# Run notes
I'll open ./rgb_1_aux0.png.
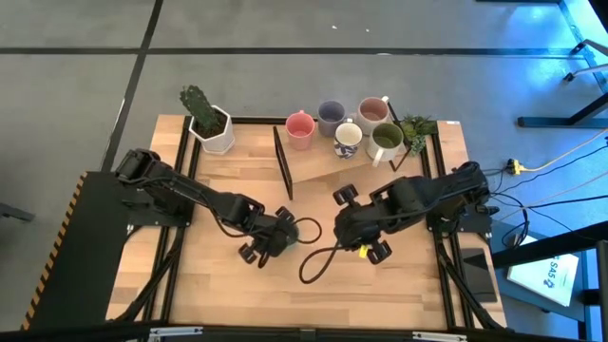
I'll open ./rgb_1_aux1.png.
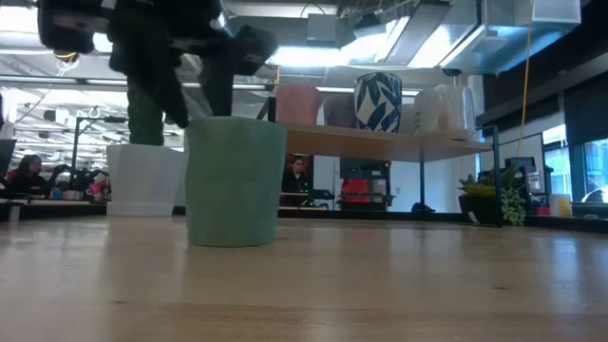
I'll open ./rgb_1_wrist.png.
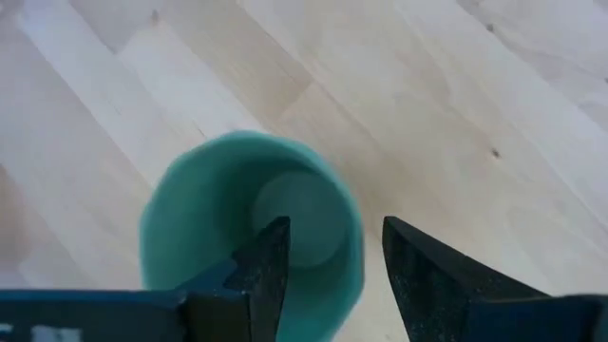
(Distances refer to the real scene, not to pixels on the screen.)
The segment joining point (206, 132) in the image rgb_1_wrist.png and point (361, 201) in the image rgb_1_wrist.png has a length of 120 mm.
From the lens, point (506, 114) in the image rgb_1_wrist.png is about 185 mm away.
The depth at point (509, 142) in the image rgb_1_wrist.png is 184 mm.
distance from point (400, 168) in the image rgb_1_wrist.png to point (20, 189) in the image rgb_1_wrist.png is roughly 303 mm
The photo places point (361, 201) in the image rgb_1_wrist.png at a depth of 201 mm.
